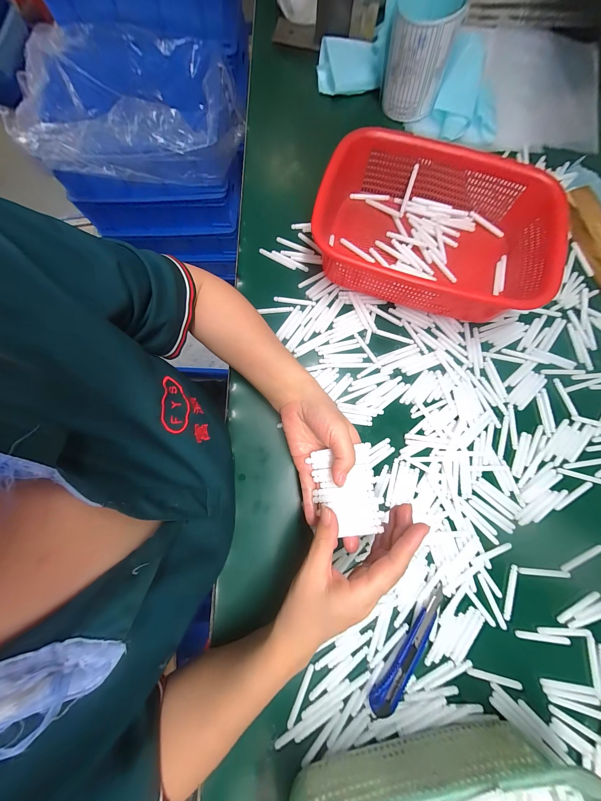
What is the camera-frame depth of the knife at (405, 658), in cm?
27.7
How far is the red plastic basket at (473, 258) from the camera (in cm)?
33.8
